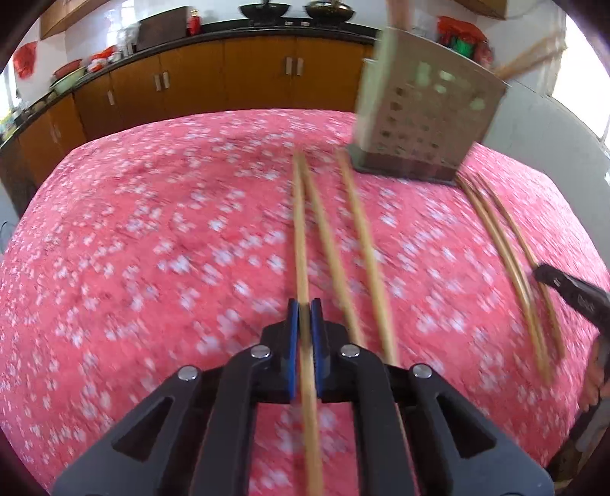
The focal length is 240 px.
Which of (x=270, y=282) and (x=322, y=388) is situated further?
(x=270, y=282)

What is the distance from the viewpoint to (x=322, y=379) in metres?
0.064

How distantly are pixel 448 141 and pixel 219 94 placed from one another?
1.313 m

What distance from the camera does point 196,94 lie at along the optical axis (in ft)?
3.335

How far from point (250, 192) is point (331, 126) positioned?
15.8 cm

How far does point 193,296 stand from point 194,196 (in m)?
0.090

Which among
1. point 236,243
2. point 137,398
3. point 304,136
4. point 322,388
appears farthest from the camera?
point 304,136

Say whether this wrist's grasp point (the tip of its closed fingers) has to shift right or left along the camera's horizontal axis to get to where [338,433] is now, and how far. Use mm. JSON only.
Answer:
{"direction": "right", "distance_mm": 17}

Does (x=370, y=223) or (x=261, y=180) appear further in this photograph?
(x=261, y=180)

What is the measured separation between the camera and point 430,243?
0.164m

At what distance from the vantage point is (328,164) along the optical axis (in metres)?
0.213

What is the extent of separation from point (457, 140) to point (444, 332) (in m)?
0.180

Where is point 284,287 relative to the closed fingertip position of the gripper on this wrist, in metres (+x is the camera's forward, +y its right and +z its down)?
(0.005, -0.011, -0.012)

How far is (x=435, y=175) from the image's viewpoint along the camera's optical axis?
21.4 cm

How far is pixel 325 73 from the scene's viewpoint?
3.348 ft

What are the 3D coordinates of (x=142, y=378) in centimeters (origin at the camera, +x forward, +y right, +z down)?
(9.2, -8.8, 7.1)

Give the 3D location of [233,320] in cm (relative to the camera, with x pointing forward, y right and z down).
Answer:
(12.1, -3.9, 3.9)

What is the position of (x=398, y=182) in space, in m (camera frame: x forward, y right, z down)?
(0.207, 0.092, -0.064)

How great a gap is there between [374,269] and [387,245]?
2.7cm

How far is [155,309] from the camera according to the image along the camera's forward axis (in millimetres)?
117

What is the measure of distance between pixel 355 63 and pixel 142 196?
4.352ft

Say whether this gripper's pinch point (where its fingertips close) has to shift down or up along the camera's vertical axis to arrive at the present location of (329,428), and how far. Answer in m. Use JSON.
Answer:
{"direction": "down", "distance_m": 0.053}

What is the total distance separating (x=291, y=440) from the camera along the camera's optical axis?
0.085m

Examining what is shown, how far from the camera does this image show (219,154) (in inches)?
8.38

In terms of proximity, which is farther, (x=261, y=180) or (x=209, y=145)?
(x=209, y=145)

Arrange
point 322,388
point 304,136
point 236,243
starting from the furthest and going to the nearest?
point 304,136 > point 236,243 > point 322,388

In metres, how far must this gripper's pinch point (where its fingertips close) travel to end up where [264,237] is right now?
0.056
